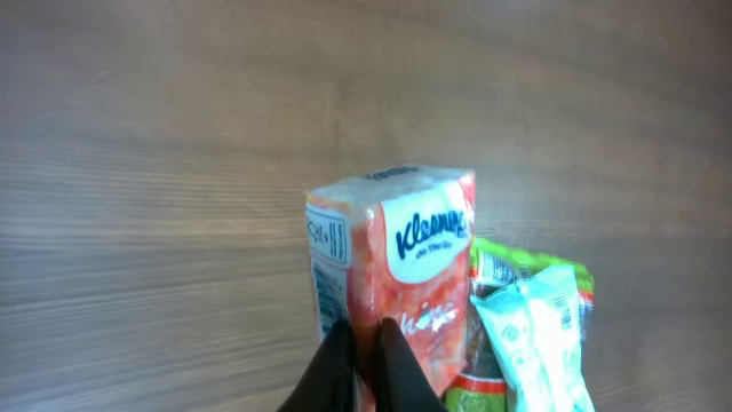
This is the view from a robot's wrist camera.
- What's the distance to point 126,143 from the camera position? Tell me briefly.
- It's roughly 187 millimetres from the lens.
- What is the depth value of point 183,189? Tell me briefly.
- Close to 198 millimetres.
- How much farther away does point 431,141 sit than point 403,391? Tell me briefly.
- 209 millimetres more distance.
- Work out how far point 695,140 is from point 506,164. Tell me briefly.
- About 310 millimetres, straight-line.
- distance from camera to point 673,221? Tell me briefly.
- Depth: 407 millimetres.
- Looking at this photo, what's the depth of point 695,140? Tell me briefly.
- About 434 millimetres from the camera.
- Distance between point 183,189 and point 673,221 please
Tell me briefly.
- I'd say 486 millimetres.
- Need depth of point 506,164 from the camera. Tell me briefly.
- Roughly 300 millimetres from the viewpoint.
